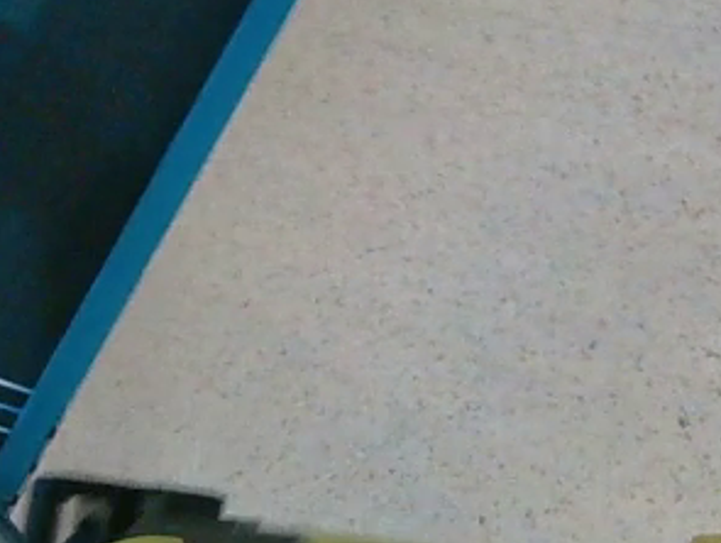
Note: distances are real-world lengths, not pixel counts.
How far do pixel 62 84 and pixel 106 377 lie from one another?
0.232 meters

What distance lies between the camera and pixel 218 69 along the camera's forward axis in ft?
2.696

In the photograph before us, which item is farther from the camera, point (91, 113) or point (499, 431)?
point (91, 113)

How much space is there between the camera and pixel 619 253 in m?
0.494

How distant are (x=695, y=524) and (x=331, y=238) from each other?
31.0 centimetres

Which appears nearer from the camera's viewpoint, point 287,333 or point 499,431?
point 499,431

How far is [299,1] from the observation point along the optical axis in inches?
30.67

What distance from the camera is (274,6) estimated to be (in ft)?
2.629

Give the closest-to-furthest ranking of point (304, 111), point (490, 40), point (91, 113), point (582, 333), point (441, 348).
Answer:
point (582, 333)
point (441, 348)
point (490, 40)
point (304, 111)
point (91, 113)

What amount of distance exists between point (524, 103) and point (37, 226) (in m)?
0.418

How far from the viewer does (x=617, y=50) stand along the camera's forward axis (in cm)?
54.6

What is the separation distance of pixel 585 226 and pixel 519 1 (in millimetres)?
182

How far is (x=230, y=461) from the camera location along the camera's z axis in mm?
621

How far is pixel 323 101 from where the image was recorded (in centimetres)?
70.5

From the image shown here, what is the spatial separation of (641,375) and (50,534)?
1.056ft

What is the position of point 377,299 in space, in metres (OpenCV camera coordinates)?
(0.011, 0.017, 0.592)

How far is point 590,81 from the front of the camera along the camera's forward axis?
1.804ft

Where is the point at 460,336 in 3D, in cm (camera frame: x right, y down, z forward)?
(5.7, 3.6, 54.0)

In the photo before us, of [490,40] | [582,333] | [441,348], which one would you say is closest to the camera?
[582,333]

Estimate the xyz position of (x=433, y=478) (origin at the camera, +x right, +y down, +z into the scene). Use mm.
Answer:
(40, 110, 515)

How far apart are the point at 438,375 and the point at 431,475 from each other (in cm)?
5.6

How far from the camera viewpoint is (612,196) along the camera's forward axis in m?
0.509

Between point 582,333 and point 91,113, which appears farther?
point 91,113
